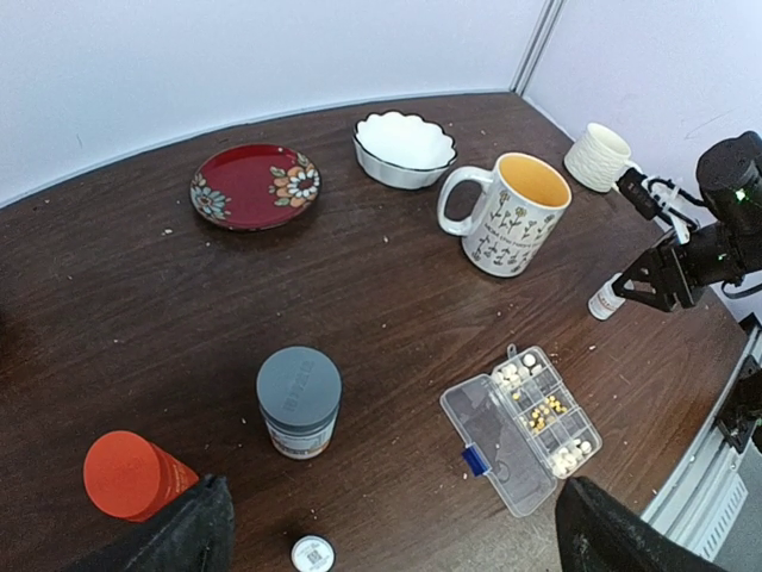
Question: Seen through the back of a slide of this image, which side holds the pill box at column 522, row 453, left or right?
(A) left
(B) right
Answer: (A)

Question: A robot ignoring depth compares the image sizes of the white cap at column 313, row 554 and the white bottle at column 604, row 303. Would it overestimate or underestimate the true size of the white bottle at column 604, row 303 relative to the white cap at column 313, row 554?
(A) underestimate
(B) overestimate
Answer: (A)

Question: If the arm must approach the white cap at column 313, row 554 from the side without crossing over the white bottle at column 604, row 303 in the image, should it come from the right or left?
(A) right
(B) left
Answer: (B)

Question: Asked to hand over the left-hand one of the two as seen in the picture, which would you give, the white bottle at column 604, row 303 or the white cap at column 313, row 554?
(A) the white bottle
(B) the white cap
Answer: (B)

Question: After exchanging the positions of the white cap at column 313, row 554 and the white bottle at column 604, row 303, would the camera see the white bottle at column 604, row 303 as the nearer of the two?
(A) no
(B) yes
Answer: (B)

